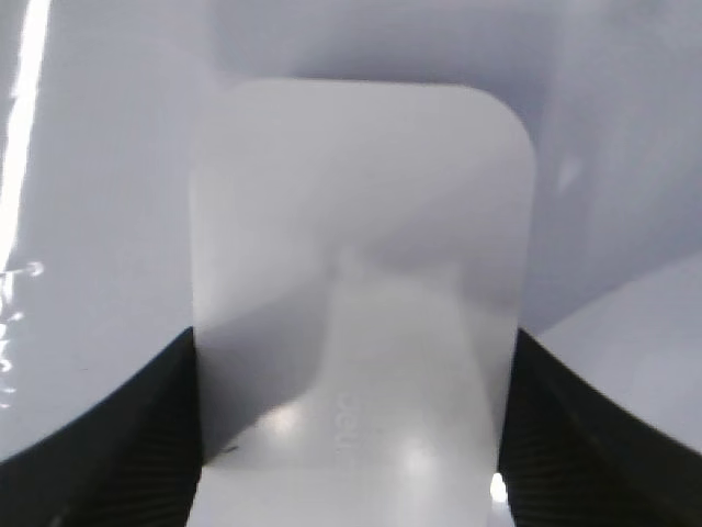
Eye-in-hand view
Of the surface at (520,391) and the surface at (146,206), the more distant from the viewpoint is the surface at (146,206).
The estimated depth of the surface at (123,180) from the camera is 13.6 centimetres.
Seen from the camera, the surface at (184,112) lies at a depth of 12.8 centimetres.
Taking depth into account, the surface at (660,105) and the surface at (146,206) are 12.3 centimetres apart.
The camera is separated from the surface at (623,17) by 11.4 centimetres.
The distance from the surface at (520,391) to the surface at (486,53) is 7.1 centimetres.
The direct distance between the surface at (123,180) and the surface at (623,17) works out to 12.0 centimetres.
